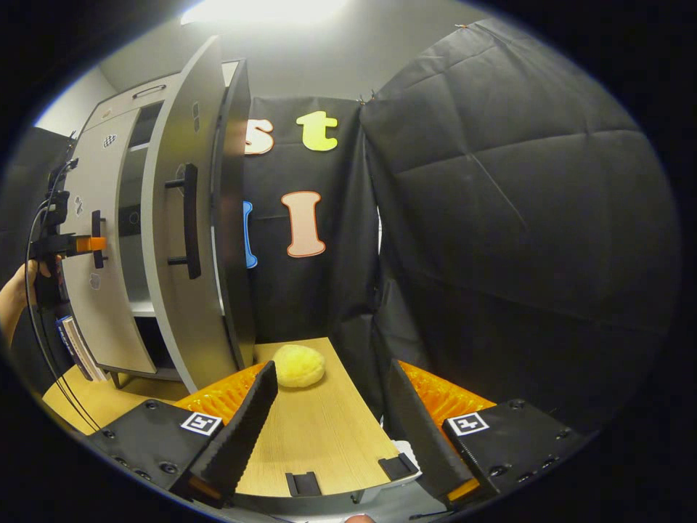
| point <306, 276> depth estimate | 0.30 m |
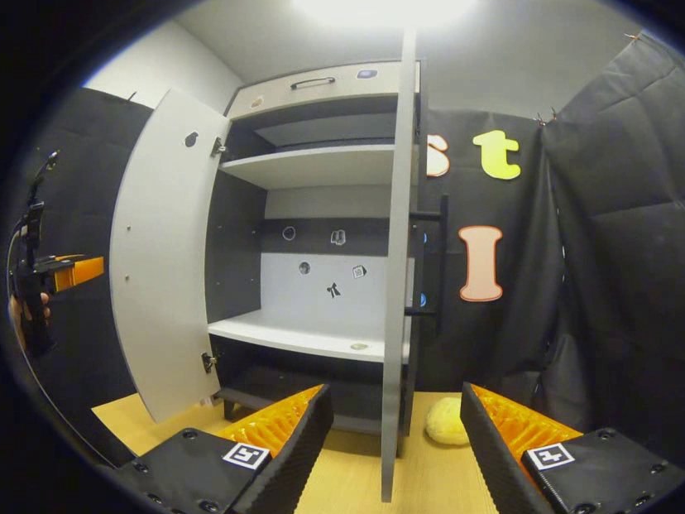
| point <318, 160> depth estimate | 0.15 m |
